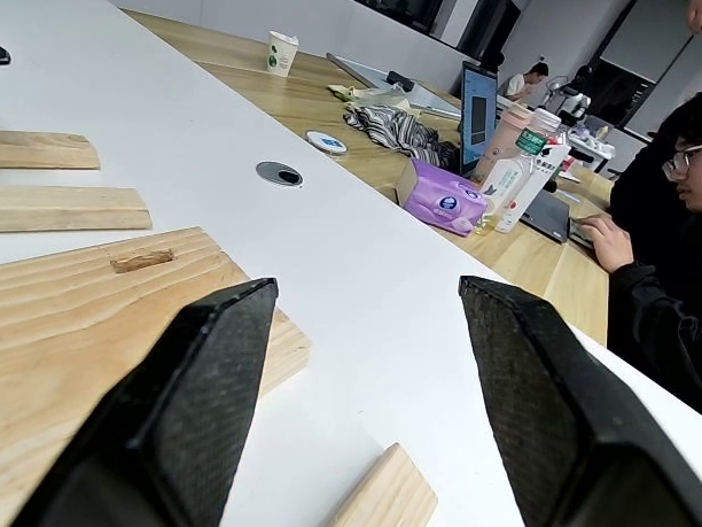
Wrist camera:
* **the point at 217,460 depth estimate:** 7 centimetres.
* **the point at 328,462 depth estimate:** 20 centimetres.
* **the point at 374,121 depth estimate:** 80 centimetres.
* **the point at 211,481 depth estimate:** 7 centimetres.
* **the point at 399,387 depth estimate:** 26 centimetres.
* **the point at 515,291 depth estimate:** 8 centimetres.
